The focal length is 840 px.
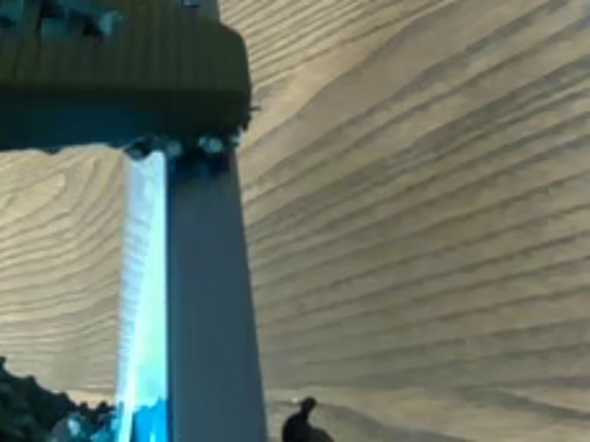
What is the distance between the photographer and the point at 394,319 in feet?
0.914

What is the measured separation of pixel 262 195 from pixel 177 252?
26.1cm

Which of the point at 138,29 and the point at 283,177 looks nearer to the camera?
the point at 138,29

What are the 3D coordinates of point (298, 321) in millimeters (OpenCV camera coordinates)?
(0, 36, 313)

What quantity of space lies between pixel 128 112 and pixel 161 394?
2.7cm

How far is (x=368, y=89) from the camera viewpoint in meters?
0.300

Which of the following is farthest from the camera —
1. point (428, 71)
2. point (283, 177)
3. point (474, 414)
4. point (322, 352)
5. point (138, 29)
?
point (283, 177)

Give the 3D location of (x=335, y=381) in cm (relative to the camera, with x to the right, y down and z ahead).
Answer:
(1.3, 5.4, 29.6)

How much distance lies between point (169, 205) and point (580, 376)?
173mm

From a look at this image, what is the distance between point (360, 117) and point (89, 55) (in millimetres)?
226

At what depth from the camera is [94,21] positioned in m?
0.087

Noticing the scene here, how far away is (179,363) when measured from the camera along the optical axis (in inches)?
2.71

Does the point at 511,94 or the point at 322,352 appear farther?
the point at 322,352

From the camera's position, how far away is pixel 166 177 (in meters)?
0.086

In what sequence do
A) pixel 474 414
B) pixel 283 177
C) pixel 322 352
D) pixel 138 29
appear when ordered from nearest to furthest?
pixel 138 29, pixel 474 414, pixel 322 352, pixel 283 177

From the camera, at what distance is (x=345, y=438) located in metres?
0.289

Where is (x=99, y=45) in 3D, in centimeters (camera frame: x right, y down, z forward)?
(-1.9, -1.7, 8.1)

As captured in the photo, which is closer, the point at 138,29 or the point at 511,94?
the point at 138,29

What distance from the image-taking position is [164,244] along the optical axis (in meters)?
0.082

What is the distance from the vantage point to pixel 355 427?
286mm

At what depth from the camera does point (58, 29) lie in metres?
0.087

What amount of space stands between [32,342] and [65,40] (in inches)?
17.24
